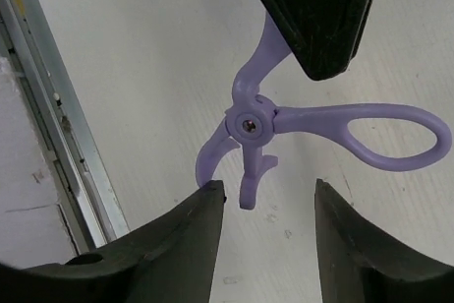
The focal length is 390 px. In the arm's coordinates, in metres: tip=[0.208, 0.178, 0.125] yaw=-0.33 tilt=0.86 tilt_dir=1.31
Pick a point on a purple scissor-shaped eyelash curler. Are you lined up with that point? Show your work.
Purple scissor-shaped eyelash curler: at (255, 119)
Going straight down, the gripper lands at: (288, 166)
Error right in the picture: about -0.003 m
Error up in the picture: about 0.027 m
Picture right, in the arm's axes = (cos(yaw), sin(yaw)) = (cos(-0.33), sin(-0.33)) = (0.946, -0.324)
Picture up, in the arm's axes = (-sin(yaw), cos(yaw)) = (0.324, 0.946)
Move = error right * picture right + error up * picture up = -0.003 * (0.946, -0.324) + 0.027 * (0.324, 0.946) = (0.006, 0.027) m
Target = tip + move = (0.208, 0.178) + (0.006, 0.027) = (0.214, 0.205) m
Distance to move = sqrt(0.006^2 + 0.027^2) = 0.028 m
Lined up (within 0.02 m)? 0.028 >= 0.02, so no
